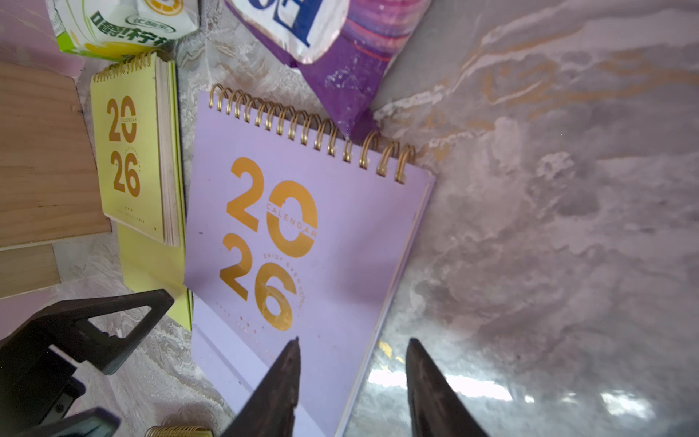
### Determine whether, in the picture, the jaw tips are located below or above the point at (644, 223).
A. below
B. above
A

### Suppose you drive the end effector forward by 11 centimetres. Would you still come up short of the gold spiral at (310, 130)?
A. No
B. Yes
A

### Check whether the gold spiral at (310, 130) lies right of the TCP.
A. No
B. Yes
A

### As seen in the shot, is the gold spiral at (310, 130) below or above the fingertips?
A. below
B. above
B

